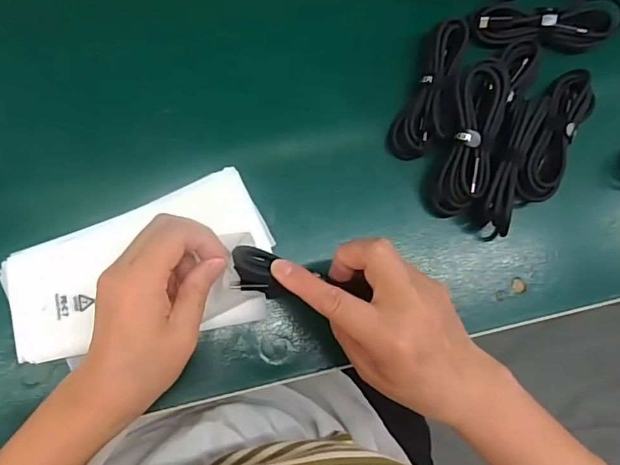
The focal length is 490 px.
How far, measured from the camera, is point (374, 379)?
311 millimetres

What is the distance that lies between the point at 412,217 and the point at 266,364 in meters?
0.159

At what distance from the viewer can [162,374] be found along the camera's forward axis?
28.0cm

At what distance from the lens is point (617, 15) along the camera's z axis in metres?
0.429

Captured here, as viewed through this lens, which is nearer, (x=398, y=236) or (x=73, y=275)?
(x=73, y=275)

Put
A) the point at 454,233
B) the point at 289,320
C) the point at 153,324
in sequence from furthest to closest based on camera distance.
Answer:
the point at 454,233
the point at 289,320
the point at 153,324

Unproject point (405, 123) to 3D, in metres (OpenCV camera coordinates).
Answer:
(0.071, -0.083, 0.389)

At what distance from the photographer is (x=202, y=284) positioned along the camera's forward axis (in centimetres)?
30.3

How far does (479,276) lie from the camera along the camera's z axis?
1.289 ft

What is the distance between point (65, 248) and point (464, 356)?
0.277 m

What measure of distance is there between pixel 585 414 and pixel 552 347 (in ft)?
0.630

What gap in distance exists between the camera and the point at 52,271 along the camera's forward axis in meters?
0.324

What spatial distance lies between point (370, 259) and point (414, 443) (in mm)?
279

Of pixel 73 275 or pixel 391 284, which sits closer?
pixel 391 284

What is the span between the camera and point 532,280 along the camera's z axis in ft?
1.309

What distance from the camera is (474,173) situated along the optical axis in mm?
379

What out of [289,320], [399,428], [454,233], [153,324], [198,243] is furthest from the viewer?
[399,428]

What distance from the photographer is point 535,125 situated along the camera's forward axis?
15.79 inches

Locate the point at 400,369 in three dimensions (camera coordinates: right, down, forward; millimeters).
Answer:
(52, 81, 292)

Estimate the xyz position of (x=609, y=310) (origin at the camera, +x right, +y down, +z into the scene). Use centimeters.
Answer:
(75.7, 20.1, 132.8)

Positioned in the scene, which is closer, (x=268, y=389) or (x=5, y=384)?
(x=5, y=384)

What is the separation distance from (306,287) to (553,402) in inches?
53.65

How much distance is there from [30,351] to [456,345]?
28.1cm
